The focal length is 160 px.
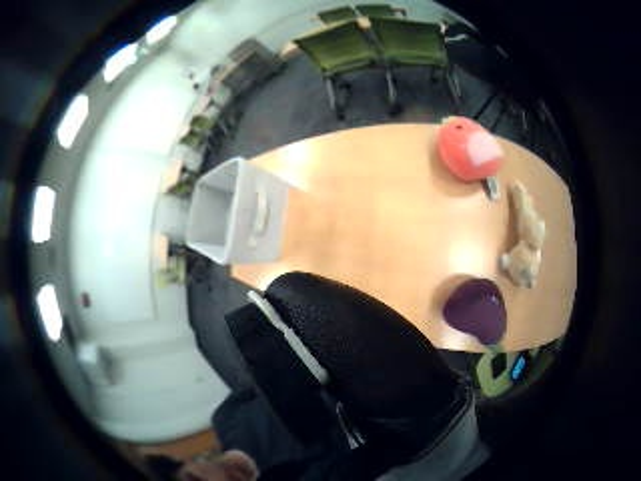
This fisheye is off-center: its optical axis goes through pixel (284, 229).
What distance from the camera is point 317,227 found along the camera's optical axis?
362 millimetres

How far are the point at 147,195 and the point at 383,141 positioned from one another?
125.52 inches

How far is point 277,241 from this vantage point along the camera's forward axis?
401 millimetres

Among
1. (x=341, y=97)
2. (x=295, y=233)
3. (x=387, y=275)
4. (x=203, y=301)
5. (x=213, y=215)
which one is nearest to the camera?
(x=387, y=275)

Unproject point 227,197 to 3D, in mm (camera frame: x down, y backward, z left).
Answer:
(-128, -573, 223)

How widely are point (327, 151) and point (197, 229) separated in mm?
490

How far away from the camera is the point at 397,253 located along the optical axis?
25.3 centimetres

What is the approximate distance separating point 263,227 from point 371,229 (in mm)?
237

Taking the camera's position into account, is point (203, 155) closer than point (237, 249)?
No

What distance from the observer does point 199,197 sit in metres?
0.506

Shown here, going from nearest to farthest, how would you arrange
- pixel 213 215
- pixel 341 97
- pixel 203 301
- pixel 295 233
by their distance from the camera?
pixel 295 233, pixel 213 215, pixel 341 97, pixel 203 301

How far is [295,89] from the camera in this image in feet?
5.343

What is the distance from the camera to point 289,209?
418 millimetres

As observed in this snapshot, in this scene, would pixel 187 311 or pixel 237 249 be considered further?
pixel 187 311

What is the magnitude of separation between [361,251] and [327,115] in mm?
1559

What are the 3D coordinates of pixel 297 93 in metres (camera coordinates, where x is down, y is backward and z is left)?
(-1.793, -1.590, -0.162)

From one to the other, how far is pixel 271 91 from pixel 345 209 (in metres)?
2.792

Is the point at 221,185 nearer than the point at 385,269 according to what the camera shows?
No

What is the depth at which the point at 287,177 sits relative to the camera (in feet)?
1.444

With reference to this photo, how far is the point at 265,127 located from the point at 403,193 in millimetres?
2117

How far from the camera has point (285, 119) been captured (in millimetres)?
1631

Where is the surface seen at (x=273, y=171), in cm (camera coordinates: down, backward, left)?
(-19.1, -48.1, 3.7)

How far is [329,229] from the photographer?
34.3cm
